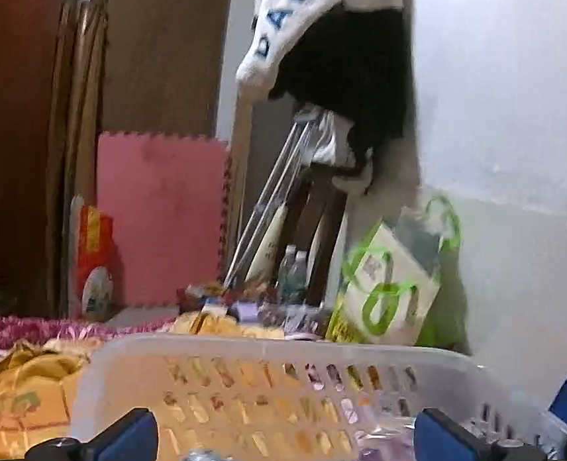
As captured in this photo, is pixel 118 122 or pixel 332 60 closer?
pixel 332 60

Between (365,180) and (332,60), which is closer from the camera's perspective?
(332,60)

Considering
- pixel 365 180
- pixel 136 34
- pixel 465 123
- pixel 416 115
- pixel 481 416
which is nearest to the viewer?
pixel 481 416

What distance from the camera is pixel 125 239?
2602 millimetres

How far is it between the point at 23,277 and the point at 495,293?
78.52 inches

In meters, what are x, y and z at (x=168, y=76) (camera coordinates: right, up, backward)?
(-0.639, 0.881, -2.652)

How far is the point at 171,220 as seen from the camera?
2.69m

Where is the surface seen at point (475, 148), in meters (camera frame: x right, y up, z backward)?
(0.434, 0.199, -1.065)

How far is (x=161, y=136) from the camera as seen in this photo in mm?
2627

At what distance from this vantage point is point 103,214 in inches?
94.52

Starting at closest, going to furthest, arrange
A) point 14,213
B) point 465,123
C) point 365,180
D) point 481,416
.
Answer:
point 481,416
point 465,123
point 365,180
point 14,213

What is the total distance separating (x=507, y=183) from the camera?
3.166 feet

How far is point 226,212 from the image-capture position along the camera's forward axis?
2.81m

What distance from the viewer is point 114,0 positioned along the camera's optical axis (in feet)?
8.08

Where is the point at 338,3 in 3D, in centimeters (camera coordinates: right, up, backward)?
(13.6, 58.6, -116.9)

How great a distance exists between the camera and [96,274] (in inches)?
93.73

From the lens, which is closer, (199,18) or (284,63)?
(284,63)

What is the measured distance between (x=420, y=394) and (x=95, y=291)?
2289mm

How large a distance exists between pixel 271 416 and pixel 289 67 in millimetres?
998

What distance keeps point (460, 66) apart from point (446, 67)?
0.178 ft

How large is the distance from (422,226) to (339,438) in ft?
2.90

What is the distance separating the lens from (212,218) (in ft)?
9.11

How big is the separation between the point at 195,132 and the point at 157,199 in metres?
0.46
